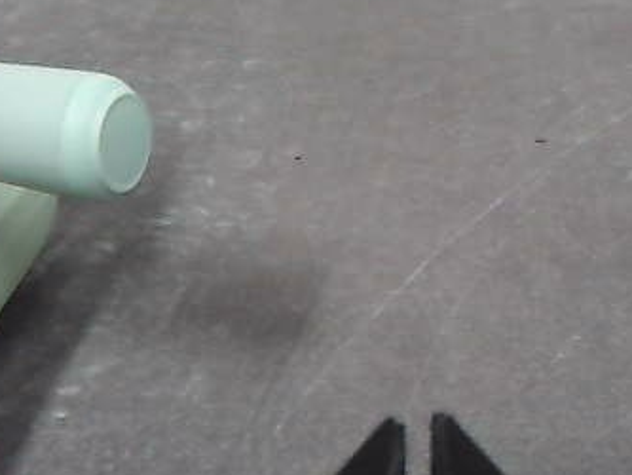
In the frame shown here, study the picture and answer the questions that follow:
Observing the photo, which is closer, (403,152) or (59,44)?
(403,152)

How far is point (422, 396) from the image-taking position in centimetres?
28.7

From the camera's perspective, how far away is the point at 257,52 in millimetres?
542

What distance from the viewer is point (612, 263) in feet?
1.125

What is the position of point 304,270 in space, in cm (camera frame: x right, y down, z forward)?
(-0.5, 1.4, 34.9)

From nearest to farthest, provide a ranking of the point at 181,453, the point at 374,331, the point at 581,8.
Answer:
the point at 181,453 < the point at 374,331 < the point at 581,8

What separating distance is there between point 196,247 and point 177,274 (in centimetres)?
1.9

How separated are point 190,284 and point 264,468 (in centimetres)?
10.1

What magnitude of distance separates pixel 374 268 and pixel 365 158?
0.093m

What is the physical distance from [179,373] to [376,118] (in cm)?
20.9

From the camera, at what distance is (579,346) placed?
30.2 cm

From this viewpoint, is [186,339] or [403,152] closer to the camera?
[186,339]

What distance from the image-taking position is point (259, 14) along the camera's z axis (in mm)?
597

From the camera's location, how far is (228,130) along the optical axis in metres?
0.453

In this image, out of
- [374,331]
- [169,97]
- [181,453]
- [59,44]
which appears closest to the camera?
[181,453]

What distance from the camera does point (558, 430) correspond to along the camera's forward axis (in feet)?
0.888

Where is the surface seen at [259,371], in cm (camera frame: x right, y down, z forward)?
(-2.0, 4.7, 30.1)

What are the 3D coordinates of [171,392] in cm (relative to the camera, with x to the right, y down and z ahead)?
(-4.8, 5.2, 29.5)

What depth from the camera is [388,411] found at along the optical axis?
28.2 centimetres

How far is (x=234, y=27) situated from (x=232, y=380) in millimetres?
337

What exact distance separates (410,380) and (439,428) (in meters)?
0.183

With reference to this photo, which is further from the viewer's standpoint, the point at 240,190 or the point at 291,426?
the point at 240,190

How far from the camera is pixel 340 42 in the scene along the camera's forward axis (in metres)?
0.551
